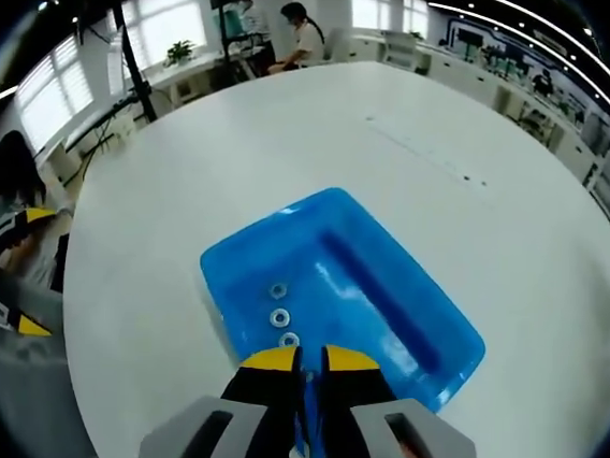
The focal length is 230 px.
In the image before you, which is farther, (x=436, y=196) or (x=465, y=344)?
(x=436, y=196)

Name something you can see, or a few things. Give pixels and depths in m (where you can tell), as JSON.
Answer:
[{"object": "blue container", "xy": [393, 304], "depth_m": 0.156}, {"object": "tweezers", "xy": [306, 389]}]

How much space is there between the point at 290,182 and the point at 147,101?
76.8 cm

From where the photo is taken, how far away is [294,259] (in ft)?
0.65

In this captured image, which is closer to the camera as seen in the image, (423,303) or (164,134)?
(423,303)

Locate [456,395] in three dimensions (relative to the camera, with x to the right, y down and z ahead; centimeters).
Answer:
(12.0, 13.0, 11.2)

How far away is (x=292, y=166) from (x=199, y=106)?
42.4 centimetres

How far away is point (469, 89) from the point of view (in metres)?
1.47

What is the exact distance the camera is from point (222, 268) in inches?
6.20

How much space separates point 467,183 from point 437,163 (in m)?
0.05

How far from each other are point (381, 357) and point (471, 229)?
0.18 metres

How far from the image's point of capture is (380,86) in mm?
514

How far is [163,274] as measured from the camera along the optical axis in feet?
0.65

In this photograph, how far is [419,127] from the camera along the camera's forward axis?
0.35m

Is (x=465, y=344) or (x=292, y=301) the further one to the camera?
(x=292, y=301)

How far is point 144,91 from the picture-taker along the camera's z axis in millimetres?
550

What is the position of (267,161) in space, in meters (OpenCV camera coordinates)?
(-0.050, -0.091, 0.297)

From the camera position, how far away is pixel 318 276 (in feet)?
0.61
